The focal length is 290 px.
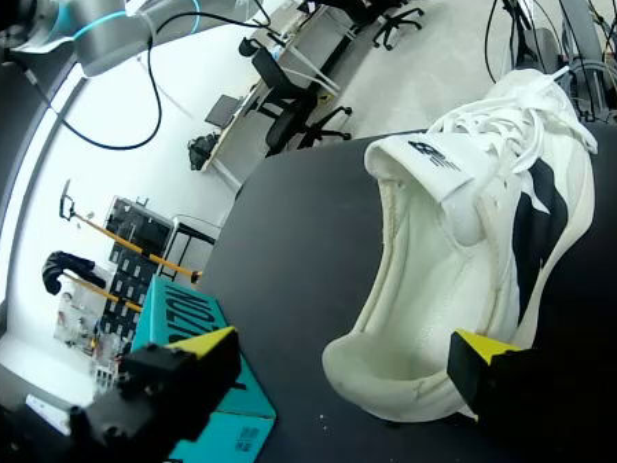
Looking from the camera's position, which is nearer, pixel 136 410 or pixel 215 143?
pixel 136 410

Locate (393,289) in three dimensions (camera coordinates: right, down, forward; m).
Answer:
(0.049, 0.033, 0.159)

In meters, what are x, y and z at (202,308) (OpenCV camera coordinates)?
(-0.218, 0.155, 0.549)

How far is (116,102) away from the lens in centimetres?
227.7

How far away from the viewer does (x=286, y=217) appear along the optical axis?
20.74 inches

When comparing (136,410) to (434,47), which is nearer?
(136,410)

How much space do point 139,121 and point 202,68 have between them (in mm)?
875

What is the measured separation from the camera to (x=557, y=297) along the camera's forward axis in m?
0.131

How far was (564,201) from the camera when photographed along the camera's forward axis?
12.2 cm

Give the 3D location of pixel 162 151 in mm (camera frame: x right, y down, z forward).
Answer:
(-1519, -810, 2647)

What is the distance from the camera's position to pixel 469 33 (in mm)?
1526

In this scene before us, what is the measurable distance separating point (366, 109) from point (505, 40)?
4.048 feet

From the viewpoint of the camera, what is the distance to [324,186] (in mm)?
467

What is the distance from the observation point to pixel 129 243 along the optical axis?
2.057 meters

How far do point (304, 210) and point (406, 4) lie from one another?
3.655 m

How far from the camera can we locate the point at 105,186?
2.405m

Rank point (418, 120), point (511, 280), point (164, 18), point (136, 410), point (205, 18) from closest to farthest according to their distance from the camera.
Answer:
1. point (136, 410)
2. point (511, 280)
3. point (164, 18)
4. point (205, 18)
5. point (418, 120)

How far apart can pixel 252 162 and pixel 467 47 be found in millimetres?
2331

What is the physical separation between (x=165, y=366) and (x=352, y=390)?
9.1 centimetres

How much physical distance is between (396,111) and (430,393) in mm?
2001

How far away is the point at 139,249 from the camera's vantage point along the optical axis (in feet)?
6.904

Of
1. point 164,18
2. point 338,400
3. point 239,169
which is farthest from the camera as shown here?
point 239,169

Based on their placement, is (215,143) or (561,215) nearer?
(561,215)
